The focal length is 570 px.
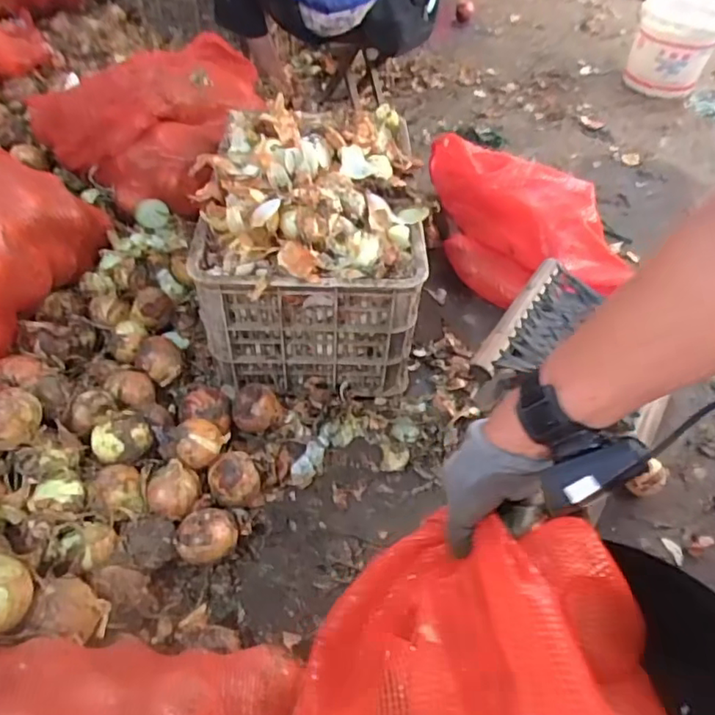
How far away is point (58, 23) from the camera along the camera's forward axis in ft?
6.36

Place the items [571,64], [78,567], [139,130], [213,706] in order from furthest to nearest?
1. [571,64]
2. [139,130]
3. [78,567]
4. [213,706]

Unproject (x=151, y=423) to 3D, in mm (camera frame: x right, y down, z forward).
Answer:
(-317, 102, 877)

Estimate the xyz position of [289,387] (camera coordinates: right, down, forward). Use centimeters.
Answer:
(-11.8, 5.2, 99.2)

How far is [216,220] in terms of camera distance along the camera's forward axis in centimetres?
87.5

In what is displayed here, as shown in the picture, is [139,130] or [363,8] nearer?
[139,130]

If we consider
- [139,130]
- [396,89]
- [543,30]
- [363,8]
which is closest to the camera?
[139,130]

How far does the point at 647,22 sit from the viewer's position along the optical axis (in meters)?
1.75

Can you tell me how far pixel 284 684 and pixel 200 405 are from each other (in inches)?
17.31

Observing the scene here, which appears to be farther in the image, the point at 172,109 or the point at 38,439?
the point at 172,109

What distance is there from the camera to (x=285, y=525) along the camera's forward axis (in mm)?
858

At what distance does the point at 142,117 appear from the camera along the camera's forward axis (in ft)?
3.60

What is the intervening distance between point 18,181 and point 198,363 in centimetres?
43.7

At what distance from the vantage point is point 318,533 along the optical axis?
85.5 centimetres

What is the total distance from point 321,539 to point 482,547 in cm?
42.6

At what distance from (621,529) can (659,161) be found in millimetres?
1144

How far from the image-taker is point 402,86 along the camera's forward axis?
179.8cm

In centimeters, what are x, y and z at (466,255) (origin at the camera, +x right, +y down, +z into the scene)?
(23.2, -21.8, 121.6)

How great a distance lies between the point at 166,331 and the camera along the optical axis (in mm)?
1092

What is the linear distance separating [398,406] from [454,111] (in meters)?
1.13

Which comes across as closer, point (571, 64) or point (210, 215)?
point (210, 215)

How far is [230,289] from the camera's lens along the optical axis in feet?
2.70

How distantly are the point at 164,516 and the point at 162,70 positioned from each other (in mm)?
949
